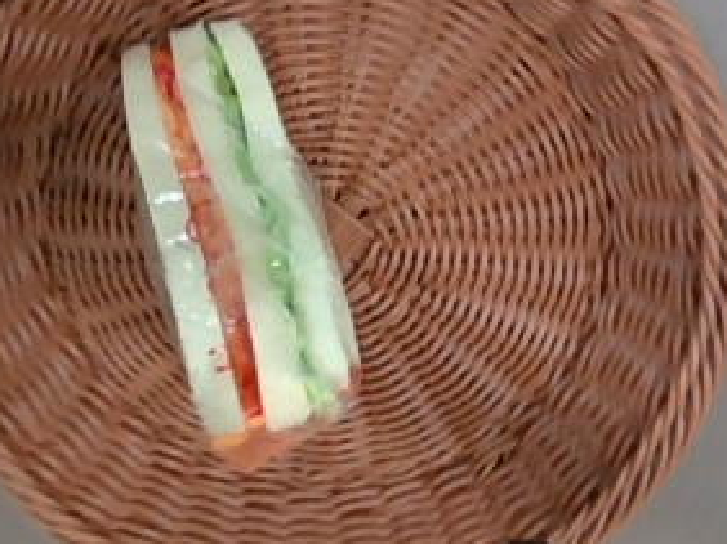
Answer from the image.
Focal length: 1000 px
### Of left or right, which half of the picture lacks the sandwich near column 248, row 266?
right

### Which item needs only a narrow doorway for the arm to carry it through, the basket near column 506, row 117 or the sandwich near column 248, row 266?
the sandwich

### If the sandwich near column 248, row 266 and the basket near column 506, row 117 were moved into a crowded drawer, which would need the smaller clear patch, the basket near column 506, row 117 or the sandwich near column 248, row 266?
the sandwich

